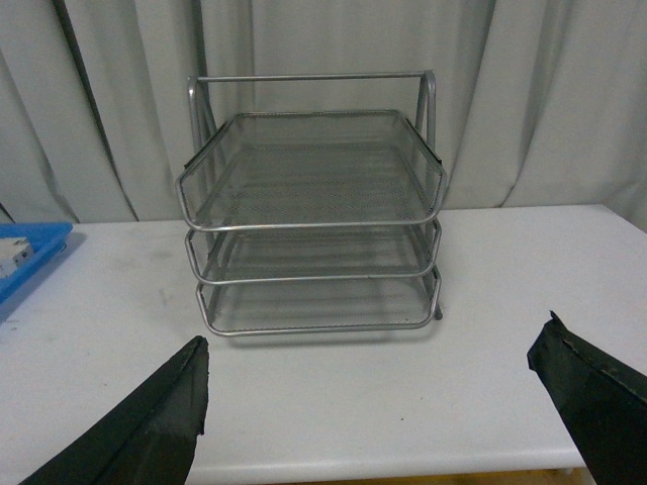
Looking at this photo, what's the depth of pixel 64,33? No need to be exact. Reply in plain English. Pixel 64,33 is at a depth of 0.57 m.
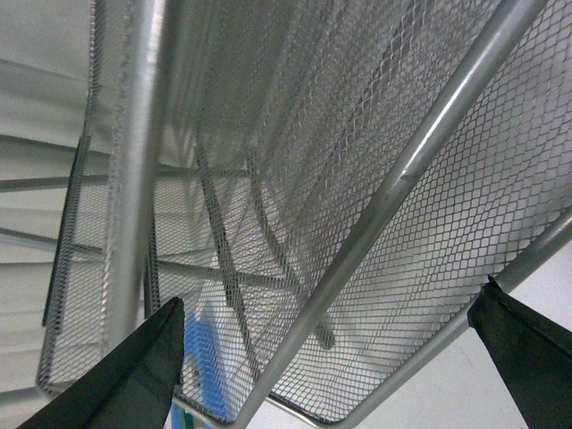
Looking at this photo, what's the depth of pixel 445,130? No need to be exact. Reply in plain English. Pixel 445,130 is at a depth of 0.08 m.
